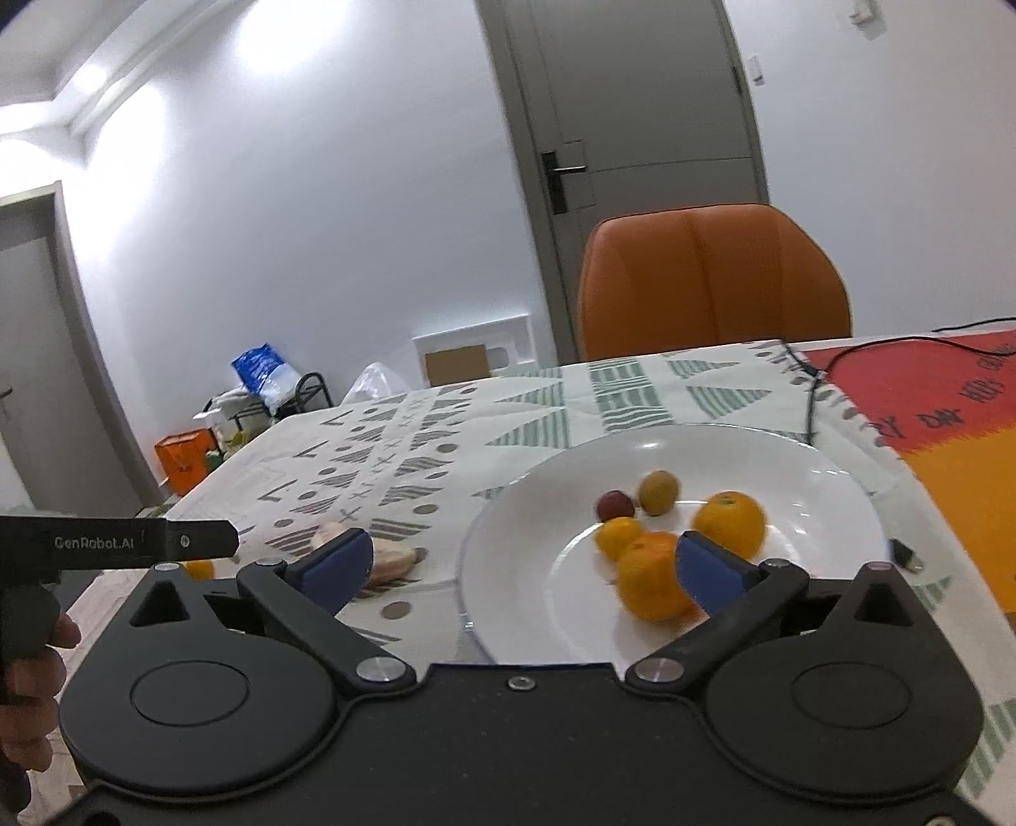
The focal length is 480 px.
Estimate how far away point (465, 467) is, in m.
0.376
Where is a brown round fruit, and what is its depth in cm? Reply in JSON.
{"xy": [661, 488], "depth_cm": 26.2}
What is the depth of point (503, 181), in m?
1.534
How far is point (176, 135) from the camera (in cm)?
148.9
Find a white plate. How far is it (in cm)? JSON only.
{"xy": [534, 577], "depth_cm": 23.6}
